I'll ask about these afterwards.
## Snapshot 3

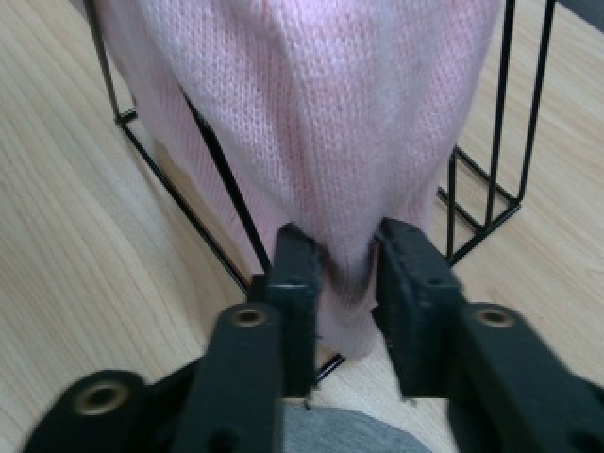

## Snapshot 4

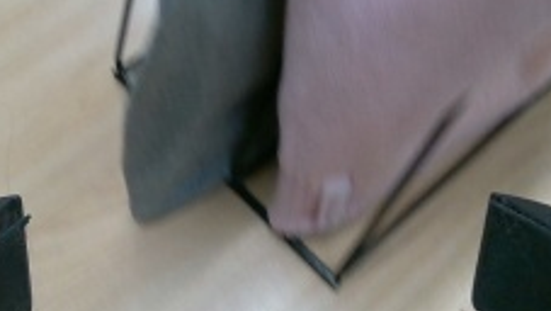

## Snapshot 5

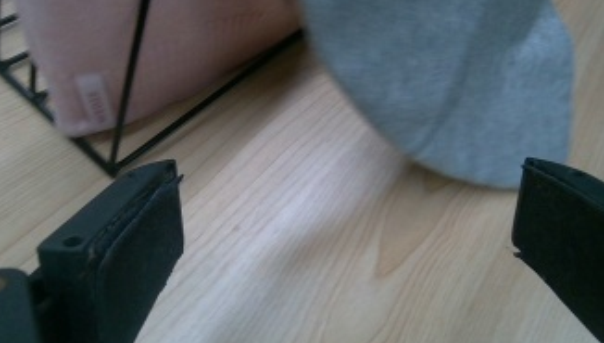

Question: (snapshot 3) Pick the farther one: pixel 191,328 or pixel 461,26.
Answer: Pixel 191,328.

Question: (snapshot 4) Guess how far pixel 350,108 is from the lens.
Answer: 16.6 centimeters, roughly.

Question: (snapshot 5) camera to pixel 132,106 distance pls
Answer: Roughly 19.5 centimeters.

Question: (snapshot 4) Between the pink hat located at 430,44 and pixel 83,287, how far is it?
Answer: roughly 16.2 centimeters

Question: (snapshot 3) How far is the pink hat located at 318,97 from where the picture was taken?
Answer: Maybe 9.1 centimeters.

